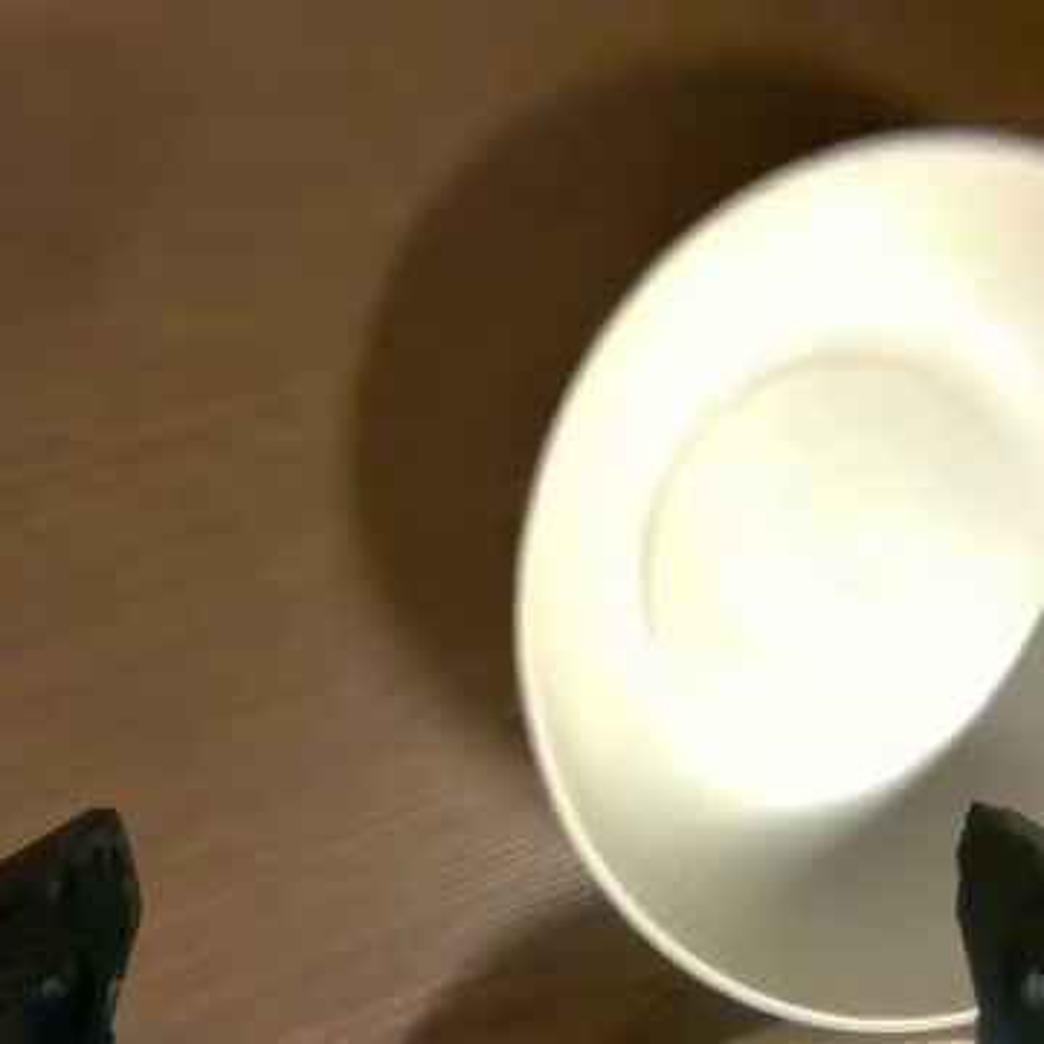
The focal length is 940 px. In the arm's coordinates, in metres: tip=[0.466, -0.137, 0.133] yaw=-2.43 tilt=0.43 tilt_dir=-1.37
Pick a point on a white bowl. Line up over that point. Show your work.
White bowl: pixel (914, 607)
Going straight down, the gripper lands at: (403, 631)
Gap right in the image ≈ 0.140 m
Gap up in the image ≈ 0.002 m
Image right, in the arm's axes = (cos(yaw), sin(yaw)) = (cos(-2.43), sin(-2.43)) = (-0.757, -0.653)
Image up, in the arm's axes = (-sin(yaw), cos(yaw)) = (0.653, -0.757)
Move = gap right × image right + gap up × image up = 0.140 × (-0.757, -0.653) + 0.002 × (0.653, -0.757) = (-0.105, -0.093) m
Goal = tip + move = (0.466, -0.137) + (-0.105, -0.093) = (0.361, -0.230) m
Distance to move = √((-0.105)² + (-0.093)²) = 0.140 m
Lined up before the move (within 0.02 m)? 0.140 ≥ 0.02, so no
